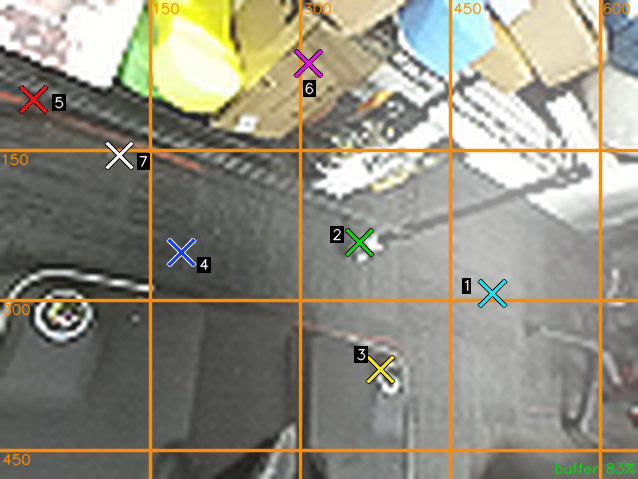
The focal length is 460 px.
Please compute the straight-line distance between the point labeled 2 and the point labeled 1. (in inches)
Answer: about 26.9 inches
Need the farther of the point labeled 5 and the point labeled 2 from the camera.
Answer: the point labeled 2
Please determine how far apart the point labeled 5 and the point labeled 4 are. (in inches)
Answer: about 14.3 inches
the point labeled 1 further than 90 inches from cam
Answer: no
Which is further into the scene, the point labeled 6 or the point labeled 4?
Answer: the point labeled 4
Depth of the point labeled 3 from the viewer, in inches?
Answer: about 32.1 inches
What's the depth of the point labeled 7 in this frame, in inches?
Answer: about 35.8 inches
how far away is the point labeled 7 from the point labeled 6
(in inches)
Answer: about 18.0 inches
